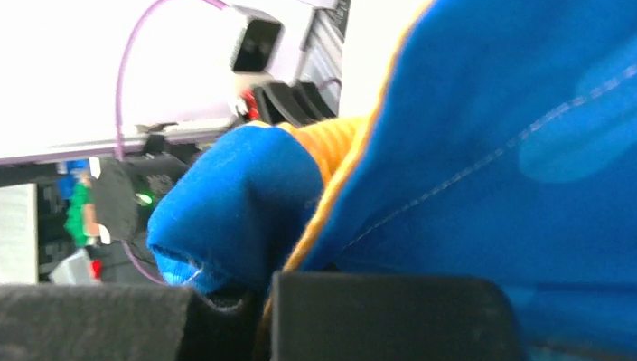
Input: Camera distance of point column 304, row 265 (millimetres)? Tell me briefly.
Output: 91 mm or so.
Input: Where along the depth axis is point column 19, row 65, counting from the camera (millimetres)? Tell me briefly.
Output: Around 589 mm.
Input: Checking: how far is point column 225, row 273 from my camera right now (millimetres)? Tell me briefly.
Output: Roughly 84 mm from the viewpoint.
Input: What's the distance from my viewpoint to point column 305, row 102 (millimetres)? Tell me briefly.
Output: About 288 mm.
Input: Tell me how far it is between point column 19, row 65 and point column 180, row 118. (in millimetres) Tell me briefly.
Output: Roughly 299 mm.
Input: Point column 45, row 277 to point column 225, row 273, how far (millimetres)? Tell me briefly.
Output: Somewhere around 2746 mm.
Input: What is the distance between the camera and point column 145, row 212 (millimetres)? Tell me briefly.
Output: The depth is 259 mm.
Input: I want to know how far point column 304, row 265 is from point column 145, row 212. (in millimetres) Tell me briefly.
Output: It's about 203 mm.
